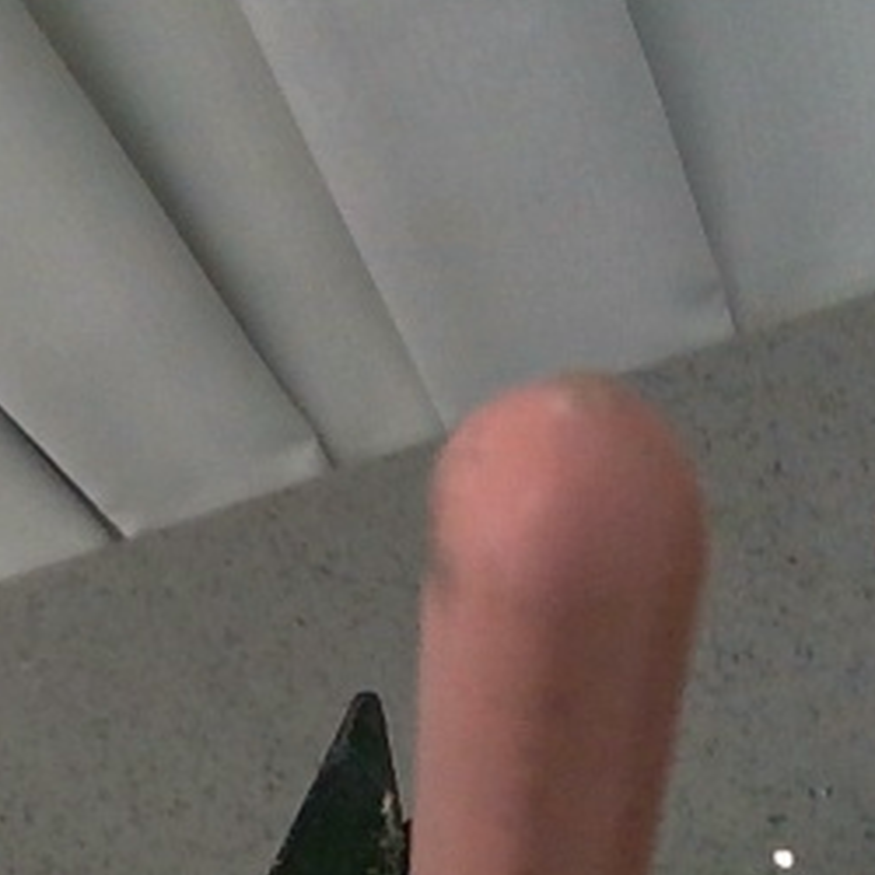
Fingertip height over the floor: 257 mm
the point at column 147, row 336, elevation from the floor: 87 mm
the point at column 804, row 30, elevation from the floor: 86 mm
